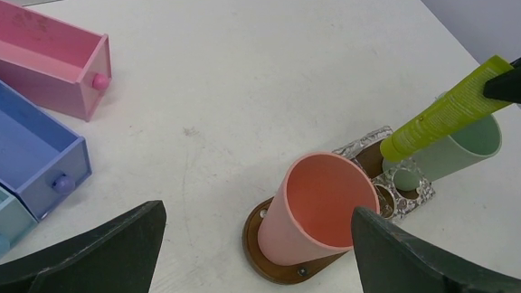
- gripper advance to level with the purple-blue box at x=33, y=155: 16.9 cm.
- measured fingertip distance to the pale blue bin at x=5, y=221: 27.0 cm.
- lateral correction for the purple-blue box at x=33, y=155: 25.2 cm to the left.
